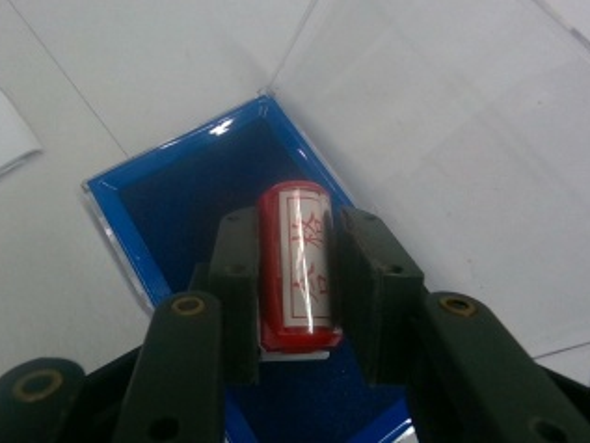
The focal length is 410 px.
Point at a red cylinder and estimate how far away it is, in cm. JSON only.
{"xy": [298, 330], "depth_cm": 9.2}
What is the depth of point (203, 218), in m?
0.150
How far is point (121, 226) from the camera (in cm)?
14.7
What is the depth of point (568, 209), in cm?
17.9
